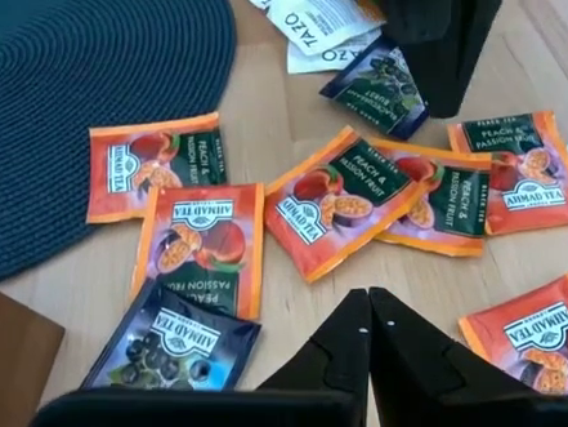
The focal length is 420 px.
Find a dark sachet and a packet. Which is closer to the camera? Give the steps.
Dark sachet: pixel (180, 346), depth ≈ 18.7 cm
Packet: pixel (157, 154), depth ≈ 24.3 cm
Depths: 18.7 < 24.3
Closer: dark sachet
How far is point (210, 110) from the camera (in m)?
0.267
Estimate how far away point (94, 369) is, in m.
0.186
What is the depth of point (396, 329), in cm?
8.0
